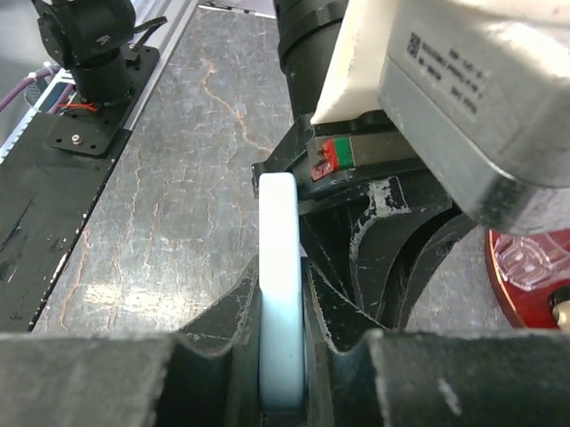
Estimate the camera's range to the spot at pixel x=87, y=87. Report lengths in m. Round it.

0.44 metres from the camera.

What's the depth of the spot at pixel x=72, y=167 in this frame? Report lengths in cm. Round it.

Estimated at 43 centimetres.

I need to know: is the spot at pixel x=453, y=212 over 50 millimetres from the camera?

Yes.

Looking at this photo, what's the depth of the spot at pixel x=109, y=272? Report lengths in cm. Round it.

Roughly 37 centimetres from the viewpoint.

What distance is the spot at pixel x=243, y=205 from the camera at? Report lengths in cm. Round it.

Depth: 42 centimetres.

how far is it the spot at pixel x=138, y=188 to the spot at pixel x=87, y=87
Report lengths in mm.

Just about 135 millimetres.

